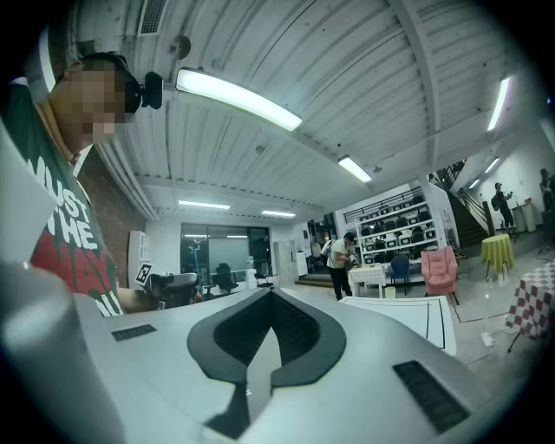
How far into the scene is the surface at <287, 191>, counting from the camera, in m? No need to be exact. 3.43 metres
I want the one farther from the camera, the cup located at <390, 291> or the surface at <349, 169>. the surface at <349, 169>
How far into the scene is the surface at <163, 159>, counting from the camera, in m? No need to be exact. 1.71 metres
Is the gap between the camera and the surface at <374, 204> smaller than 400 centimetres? no
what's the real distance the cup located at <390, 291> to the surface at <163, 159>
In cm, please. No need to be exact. 333 centimetres
